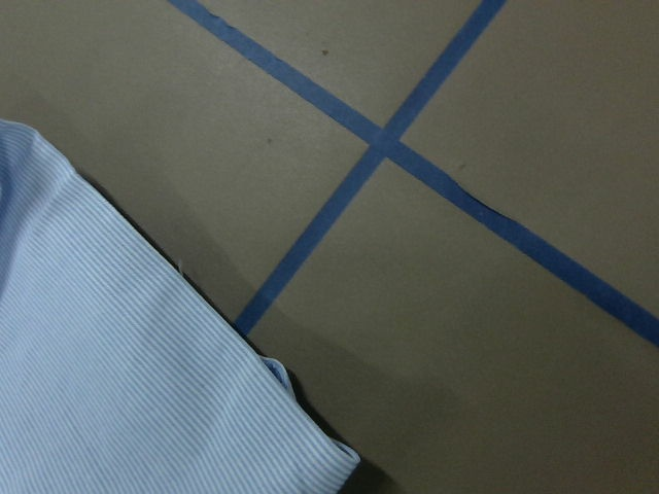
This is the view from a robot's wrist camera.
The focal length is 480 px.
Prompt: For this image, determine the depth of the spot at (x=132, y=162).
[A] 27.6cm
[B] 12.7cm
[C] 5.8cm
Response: A

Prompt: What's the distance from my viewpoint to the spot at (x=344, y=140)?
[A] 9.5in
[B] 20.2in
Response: A

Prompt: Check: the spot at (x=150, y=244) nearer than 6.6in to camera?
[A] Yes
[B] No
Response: B

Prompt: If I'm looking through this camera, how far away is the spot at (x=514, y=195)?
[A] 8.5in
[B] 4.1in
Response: A

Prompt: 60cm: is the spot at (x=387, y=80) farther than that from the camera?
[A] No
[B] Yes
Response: A

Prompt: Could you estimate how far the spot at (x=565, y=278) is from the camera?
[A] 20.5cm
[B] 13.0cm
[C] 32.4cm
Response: A

